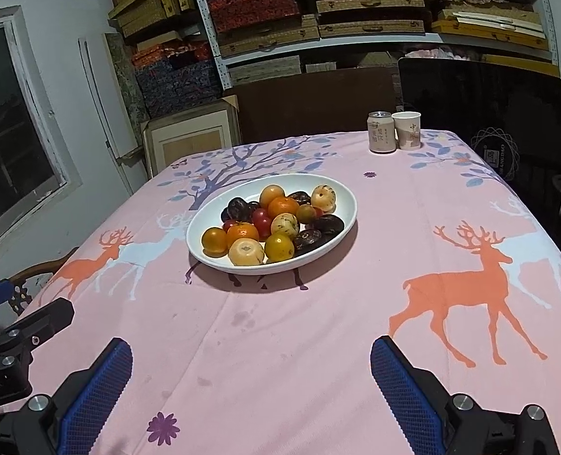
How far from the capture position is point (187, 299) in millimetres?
364

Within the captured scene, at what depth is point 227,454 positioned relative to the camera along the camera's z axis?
18.6 cm

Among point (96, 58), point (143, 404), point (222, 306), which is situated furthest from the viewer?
point (96, 58)

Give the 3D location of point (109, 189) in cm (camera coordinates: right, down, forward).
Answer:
(-98.9, -24.2, 154.3)

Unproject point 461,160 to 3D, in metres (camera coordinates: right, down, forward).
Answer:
(0.395, -0.153, 0.554)

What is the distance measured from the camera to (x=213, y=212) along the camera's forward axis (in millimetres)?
504

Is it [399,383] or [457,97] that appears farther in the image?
[457,97]

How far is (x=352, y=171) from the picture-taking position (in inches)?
23.89

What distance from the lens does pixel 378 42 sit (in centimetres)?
123.2

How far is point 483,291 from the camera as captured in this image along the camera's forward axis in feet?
0.910

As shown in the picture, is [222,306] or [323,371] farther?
[222,306]

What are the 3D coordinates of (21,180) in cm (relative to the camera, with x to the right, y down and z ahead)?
(-128.2, -27.9, 107.2)

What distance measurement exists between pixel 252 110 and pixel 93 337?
1449mm

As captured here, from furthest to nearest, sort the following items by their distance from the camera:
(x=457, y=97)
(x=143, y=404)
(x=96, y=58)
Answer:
(x=96, y=58) > (x=457, y=97) > (x=143, y=404)

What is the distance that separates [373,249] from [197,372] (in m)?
0.263

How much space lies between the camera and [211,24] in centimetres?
132.5

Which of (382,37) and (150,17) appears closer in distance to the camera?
(382,37)

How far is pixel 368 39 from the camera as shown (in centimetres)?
122.9

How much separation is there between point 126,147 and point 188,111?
46.4cm

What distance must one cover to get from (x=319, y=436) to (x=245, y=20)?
157.4 cm

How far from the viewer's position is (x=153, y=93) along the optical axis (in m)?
1.688

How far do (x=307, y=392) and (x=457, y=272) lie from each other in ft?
0.737

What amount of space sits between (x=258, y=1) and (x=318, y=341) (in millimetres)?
1495
